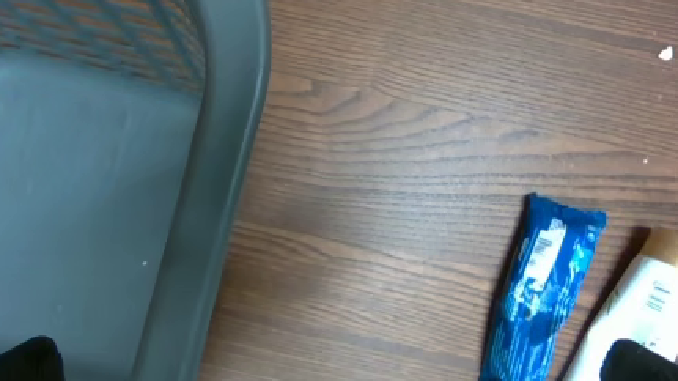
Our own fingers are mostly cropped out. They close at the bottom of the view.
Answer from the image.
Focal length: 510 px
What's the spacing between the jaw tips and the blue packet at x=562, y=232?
Approx. 341mm.
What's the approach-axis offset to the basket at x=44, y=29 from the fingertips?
Approx. 267mm.
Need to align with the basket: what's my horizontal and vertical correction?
180mm left, then 20mm up.
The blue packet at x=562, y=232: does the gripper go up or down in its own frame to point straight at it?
Down.
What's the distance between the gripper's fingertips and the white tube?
Approx. 371mm.
